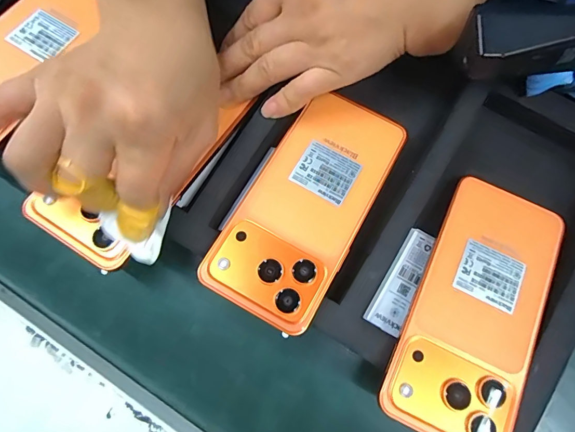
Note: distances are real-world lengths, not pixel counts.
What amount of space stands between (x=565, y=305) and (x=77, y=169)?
286 millimetres

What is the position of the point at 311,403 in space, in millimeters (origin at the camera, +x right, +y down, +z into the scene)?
(17, 128, 262)

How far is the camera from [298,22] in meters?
0.232

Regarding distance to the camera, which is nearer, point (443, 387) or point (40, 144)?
point (40, 144)

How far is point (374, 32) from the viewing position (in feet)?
0.749

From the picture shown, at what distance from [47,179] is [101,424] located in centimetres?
15.9

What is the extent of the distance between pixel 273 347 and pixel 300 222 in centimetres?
9.5

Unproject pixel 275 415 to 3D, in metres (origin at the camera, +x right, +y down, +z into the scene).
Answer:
(-0.008, 0.135, 0.260)

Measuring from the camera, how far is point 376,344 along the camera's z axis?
23.6 centimetres

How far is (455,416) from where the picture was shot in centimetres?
21.3

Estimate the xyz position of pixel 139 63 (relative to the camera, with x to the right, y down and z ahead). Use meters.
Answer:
(-0.071, -0.073, 0.187)

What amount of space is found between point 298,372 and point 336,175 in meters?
0.140

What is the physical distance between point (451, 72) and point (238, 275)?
0.678 ft

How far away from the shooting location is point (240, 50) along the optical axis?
0.854ft

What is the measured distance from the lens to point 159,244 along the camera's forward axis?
0.231 meters

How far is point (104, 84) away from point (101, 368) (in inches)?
7.15

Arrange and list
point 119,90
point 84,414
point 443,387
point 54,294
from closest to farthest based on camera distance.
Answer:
point 119,90 < point 443,387 < point 84,414 < point 54,294

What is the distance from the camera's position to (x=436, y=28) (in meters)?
0.227

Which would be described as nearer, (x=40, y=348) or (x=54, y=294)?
(x=40, y=348)

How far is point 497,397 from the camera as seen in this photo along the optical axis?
215 millimetres

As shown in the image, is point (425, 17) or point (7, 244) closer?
point (425, 17)

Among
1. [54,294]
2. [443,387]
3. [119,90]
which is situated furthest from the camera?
[54,294]

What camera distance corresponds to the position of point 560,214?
0.828 ft
